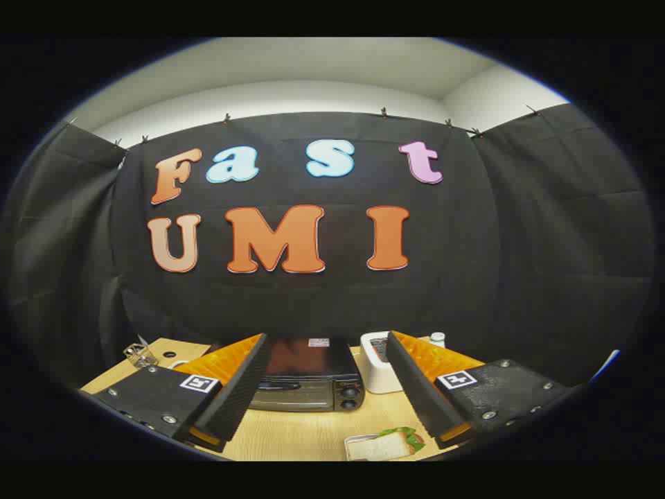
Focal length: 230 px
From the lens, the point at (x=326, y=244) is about thirty-one inches away.
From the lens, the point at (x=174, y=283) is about twenty-nine inches away.
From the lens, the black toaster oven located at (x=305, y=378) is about thirteen inches away.
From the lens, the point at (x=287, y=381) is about thirteen inches away.
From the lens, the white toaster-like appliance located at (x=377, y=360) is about eighteen inches away.
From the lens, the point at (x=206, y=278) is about thirty inches away.
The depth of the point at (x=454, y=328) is thirty-two inches.
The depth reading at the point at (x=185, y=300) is twenty-nine inches.
